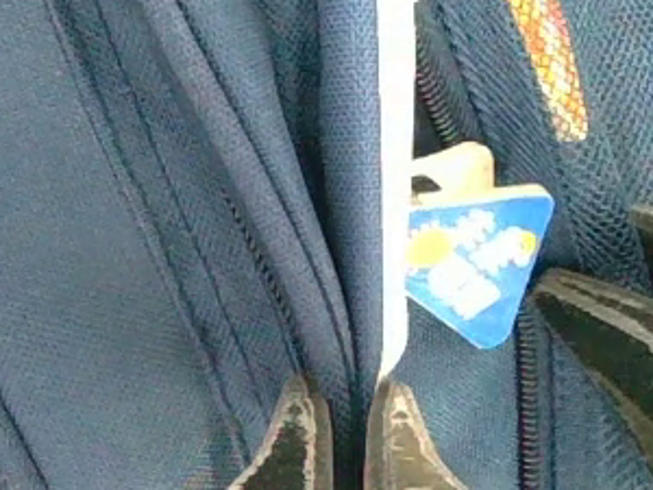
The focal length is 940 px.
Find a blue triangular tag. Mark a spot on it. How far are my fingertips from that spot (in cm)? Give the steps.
Where the fingertips would meet: at (354, 402), depth ≈ 14.9 cm
Blue triangular tag: at (477, 236), depth ≈ 16.8 cm
Ahead = object depth - fingertip depth = 16.8 - 14.9 = 1.9 cm
Right of the fingertips ≈ 2.2 cm
Down from the fingertips ≈ -2.7 cm
Total distance = √(ahead² + right² + down²) = √(1.9² + 2.2² + (-2.7)²) = 4.0 cm
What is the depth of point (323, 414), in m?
0.13
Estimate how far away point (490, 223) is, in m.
0.17
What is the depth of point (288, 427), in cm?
12.0
